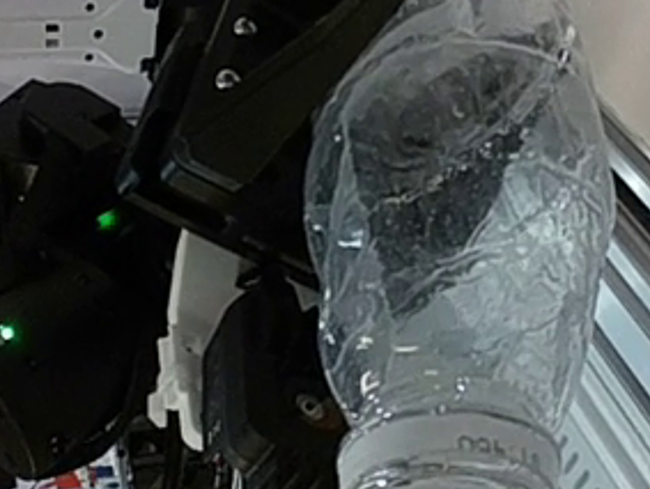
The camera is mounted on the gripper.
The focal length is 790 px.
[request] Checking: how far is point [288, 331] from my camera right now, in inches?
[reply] 7.2 in
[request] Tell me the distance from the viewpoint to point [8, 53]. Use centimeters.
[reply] 44.3 cm
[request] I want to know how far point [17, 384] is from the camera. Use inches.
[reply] 9.0 in
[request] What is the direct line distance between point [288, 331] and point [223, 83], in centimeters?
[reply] 6.4 cm
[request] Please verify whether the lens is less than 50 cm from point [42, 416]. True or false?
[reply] true
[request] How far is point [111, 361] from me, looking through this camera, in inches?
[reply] 9.8 in
